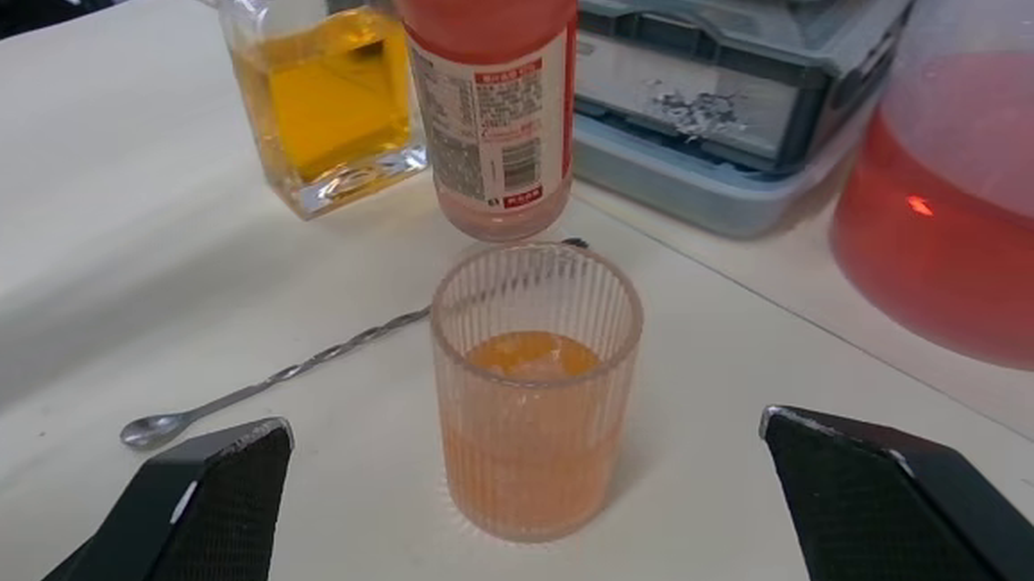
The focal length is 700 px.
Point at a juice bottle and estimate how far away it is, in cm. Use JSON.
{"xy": [487, 92], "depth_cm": 27.3}
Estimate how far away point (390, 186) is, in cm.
43.0
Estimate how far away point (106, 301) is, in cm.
36.6
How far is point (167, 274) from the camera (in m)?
0.380
